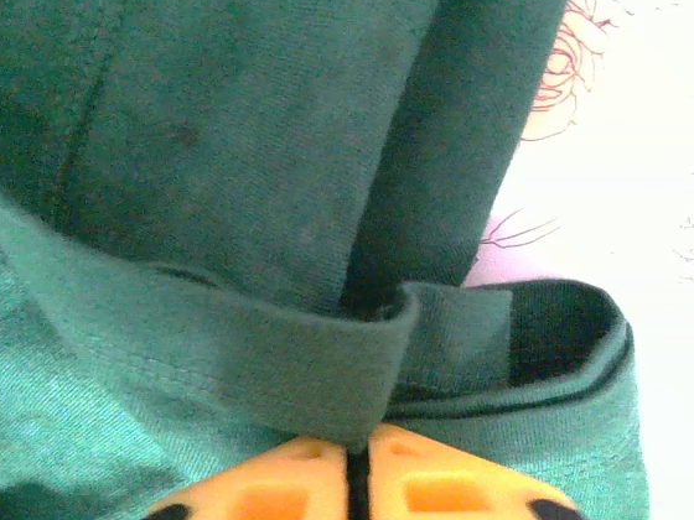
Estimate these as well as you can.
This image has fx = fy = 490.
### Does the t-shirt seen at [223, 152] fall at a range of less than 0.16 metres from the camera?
Yep

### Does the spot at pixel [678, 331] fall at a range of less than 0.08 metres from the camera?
Nope

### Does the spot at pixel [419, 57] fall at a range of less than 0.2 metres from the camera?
Yep

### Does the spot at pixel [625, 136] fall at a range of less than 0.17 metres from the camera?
Yep

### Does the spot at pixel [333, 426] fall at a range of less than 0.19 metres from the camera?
Yep

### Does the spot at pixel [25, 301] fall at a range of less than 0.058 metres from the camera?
Nope

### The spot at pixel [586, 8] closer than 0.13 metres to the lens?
Yep

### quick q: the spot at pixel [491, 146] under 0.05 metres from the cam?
Nope

